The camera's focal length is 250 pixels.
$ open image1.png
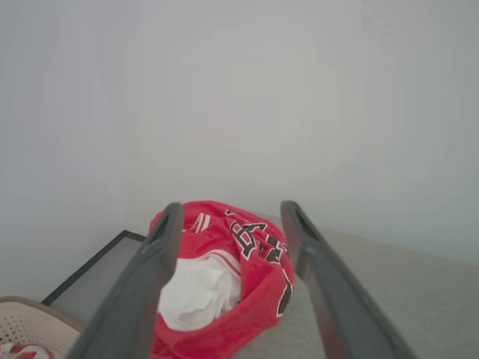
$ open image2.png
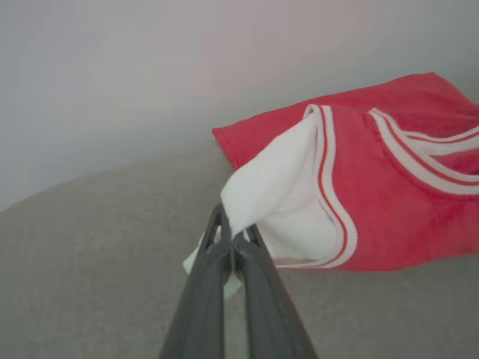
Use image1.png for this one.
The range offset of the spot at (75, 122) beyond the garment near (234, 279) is 0.329 m.
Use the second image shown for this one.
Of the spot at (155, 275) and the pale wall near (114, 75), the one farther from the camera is the pale wall near (114, 75).
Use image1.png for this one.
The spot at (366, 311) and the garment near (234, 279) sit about 0.229 m from each other.
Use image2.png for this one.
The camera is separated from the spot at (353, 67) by 0.371 m.
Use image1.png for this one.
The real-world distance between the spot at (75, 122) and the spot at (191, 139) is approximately 0.304 m.
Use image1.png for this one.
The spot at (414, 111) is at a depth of 0.437 m.
